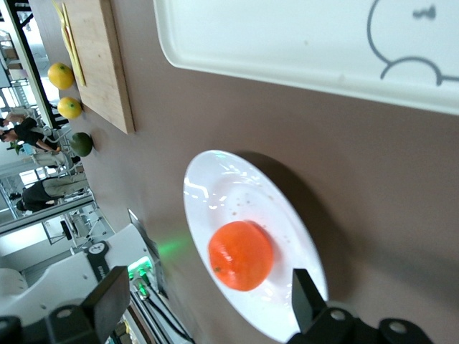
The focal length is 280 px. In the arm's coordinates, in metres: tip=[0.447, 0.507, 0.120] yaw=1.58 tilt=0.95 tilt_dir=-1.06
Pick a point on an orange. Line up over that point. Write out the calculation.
Orange: at (241, 252)
Where the gripper would land: (298, 217)
Error right in the picture ≈ -0.055 m
Error up in the picture ≈ -0.073 m
Picture right, in the arm's axes = (cos(yaw), sin(yaw)) = (cos(1.58), sin(1.58)) = (-0.009, 1.000)
Picture up, in the arm's axes = (-sin(yaw), cos(yaw)) = (-1.000, -0.009)
Move = error right × picture right + error up × picture up = -0.055 × (-0.009, 1.000) + (-0.073) × (-1.000, -0.009) = (0.073, -0.054) m
Target = tip + move = (0.447, 0.507) + (0.073, -0.054) = (0.520, 0.453) m
Distance to move = √(0.073² + (-0.054)²) = 0.091 m
Already lined up (within 0.02 m)? 0.091 ≥ 0.02, so no
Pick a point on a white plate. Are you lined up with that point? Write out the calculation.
White plate: at (226, 190)
Where the gripper would land: (298, 217)
Error right in the picture ≈ -0.119 m
Error up in the picture ≈ -0.047 m (as if seen from straight overhead; perspective puts the point's pixel above the landing spot)
Picture right, in the arm's axes = (cos(yaw), sin(yaw)) = (cos(1.58), sin(1.58)) = (-0.009, 1.000)
Picture up, in the arm's axes = (-sin(yaw), cos(yaw)) = (-1.000, -0.009)
Move = error right × picture right + error up × picture up = -0.119 × (-0.009, 1.000) + (-0.047) × (-1.000, -0.009) = (0.048, -0.119) m
Target = tip + move = (0.447, 0.507) + (0.048, -0.119) = (0.495, 0.388) m
Distance to move = √(0.048² + (-0.119)²) = 0.128 m
Lined up (within 0.02 m)? 0.128 ≥ 0.02, so no
